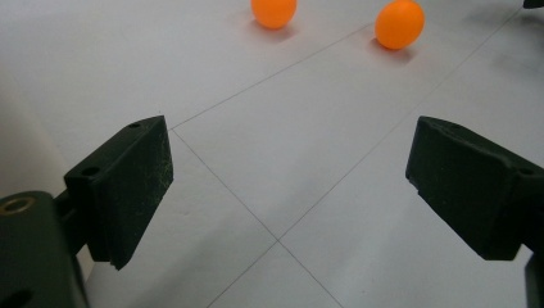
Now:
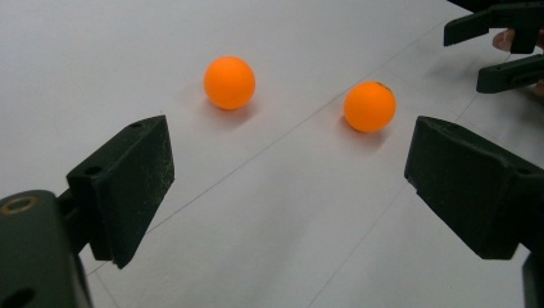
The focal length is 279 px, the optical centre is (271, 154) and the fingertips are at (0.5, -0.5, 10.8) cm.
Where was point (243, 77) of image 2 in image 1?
out of view
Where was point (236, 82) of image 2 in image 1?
[279, 4]
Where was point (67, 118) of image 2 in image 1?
[132, 31]
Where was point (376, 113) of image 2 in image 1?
[405, 29]
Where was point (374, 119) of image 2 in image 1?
[402, 36]
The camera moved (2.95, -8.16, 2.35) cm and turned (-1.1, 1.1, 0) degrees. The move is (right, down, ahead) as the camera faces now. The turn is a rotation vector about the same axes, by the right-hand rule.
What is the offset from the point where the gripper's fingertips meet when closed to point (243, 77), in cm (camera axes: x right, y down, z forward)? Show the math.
In image 1: out of view, so can't triangulate
Depth by eye ≈ 20.5 cm
Right of the camera = (x − centre x) × depth / focal length = (243 − 271) × 20.5 / 279 = -2.1 cm
Down from the camera = (y − centre y) × depth / focal length = (77 − 154) × 20.5 / 279 = -5.7 cm
From the fingertips = (right, down, depth) − fingertips = (-2.1, -5.7, 20.5) − (0.5, -0.5, 10.8) = (-2.6, -5.2, 9.7) cm
Would the fingertips close on that exact spot? no
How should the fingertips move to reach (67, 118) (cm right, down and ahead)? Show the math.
In image 1: (132, 31)
Lens distortion: small
Without the rotation = (132, 31) rotated by (1.1, -1.1, 0) degrees = (124, 23)
Parallax in y = 23 − 118 = -95 px
Pixels from centre = 23 − 154 = -131 px
Depth = (focal length × move down − pixels from centre × move ahead) / parallax = (279 × (-8.16) − (-131) × 2.35) / (-95) = (-2276.64 − (-307.85)) / (-95) = -1968.79 / (-95) = 20.7 cm
Right of the camera ≈ -15.3 cm
Down from the camera ≈ -2.7 cm
From the fingertips = (right, down, depth) − fingertips = (-15.3, -2.7, 20.7) − (0.5, -0.5, 10.8) = (-15.8, -2.2, 9.9) cm
Would the fingertips close on that exact spot? no
